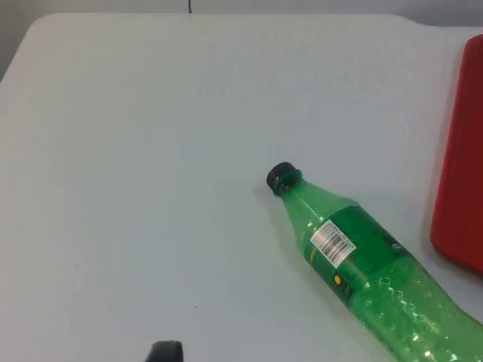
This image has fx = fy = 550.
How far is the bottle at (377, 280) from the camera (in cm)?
38.9
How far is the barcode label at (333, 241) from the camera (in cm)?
41.2
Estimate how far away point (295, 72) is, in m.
0.645
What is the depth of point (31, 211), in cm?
52.5
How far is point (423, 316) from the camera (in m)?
0.367
